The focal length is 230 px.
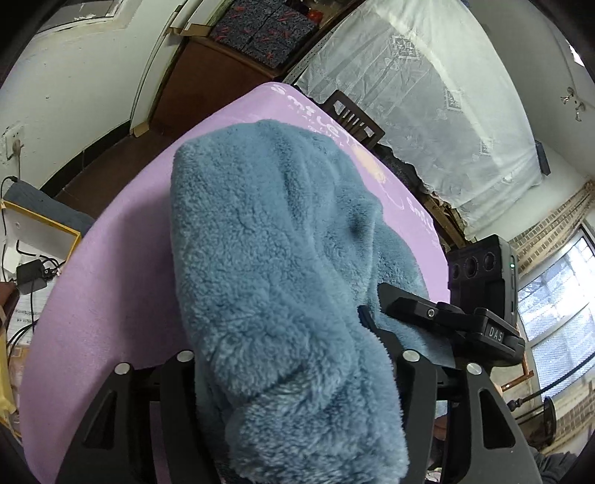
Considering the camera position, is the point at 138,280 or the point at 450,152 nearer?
the point at 138,280

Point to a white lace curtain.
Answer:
[428, 92]

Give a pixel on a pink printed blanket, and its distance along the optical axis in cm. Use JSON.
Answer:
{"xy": [112, 282], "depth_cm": 8.8}

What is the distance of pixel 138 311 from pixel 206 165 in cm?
7.7

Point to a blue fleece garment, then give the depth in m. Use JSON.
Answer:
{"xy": [267, 261], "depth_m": 0.074}

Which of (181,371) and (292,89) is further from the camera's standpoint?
(292,89)

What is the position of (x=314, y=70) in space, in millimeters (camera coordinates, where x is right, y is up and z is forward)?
(82, 923, 893)

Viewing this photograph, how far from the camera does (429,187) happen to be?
1.361 metres

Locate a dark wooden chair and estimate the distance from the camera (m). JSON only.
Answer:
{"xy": [353, 118], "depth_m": 0.943}

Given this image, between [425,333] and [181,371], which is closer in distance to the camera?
[181,371]

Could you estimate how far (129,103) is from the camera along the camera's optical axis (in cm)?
78.7

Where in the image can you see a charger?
[35, 264]

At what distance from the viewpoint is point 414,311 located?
0.111m

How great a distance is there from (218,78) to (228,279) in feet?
4.484

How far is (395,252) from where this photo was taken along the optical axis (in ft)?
0.457

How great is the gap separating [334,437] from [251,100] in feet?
1.536

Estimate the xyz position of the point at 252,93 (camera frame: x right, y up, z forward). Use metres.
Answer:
(-0.097, 0.338, 0.396)

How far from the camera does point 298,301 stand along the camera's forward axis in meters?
0.070

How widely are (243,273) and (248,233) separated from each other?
0.015 meters

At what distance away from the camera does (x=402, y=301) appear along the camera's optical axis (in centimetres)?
11.5

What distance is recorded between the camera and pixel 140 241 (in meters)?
0.110

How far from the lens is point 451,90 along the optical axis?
2.795ft
